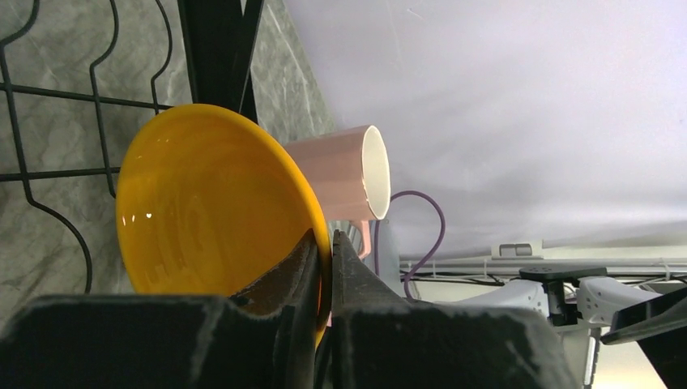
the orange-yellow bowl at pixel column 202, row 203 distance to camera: 17.5 centimeters
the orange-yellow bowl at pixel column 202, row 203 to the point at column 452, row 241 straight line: 67.5 centimeters
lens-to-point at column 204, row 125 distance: 15.2 centimeters
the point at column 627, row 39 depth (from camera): 42.1 centimeters
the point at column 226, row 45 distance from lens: 22.2 centimeters
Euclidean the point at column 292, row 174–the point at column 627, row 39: 50.1 centimeters
